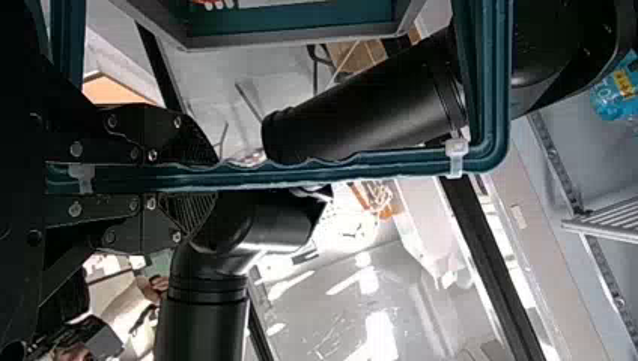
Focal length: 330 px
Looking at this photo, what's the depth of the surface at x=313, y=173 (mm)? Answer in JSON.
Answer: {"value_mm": 127}
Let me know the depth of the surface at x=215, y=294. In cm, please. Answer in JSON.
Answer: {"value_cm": 27.6}
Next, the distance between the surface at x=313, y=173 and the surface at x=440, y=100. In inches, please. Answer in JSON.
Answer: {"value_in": 5.5}
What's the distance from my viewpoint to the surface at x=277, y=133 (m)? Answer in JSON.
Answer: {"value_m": 0.265}
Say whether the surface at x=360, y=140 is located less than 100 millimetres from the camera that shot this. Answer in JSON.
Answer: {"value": false}
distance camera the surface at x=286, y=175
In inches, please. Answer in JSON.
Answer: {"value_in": 5.0}
